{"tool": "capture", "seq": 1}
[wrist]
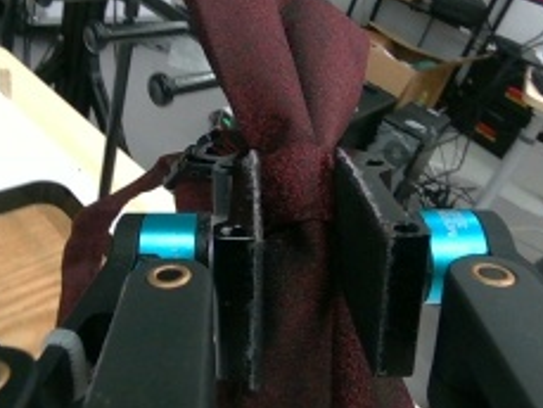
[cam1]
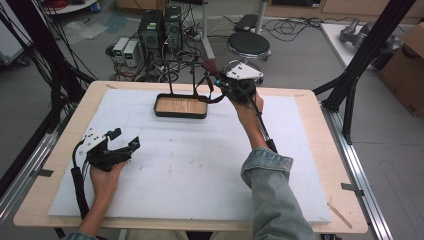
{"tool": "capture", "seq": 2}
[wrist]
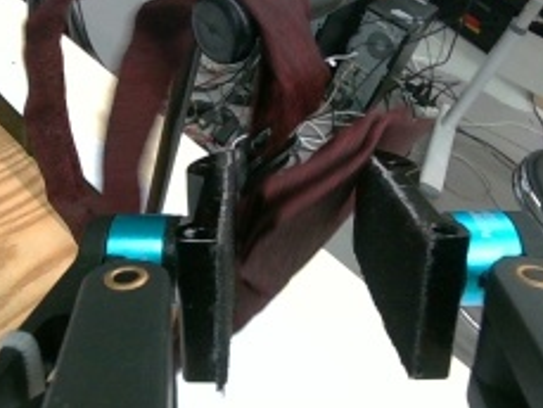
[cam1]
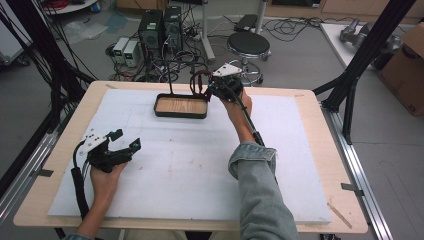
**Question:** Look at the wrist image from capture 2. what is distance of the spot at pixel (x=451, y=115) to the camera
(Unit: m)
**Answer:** 1.685 m.

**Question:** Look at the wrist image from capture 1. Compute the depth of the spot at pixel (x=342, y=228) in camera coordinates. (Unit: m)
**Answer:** 0.097 m.

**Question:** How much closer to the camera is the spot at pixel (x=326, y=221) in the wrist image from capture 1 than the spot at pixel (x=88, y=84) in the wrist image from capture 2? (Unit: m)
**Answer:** 0.266 m.

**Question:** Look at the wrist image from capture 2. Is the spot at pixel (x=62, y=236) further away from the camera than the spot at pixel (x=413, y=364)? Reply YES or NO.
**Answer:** YES.

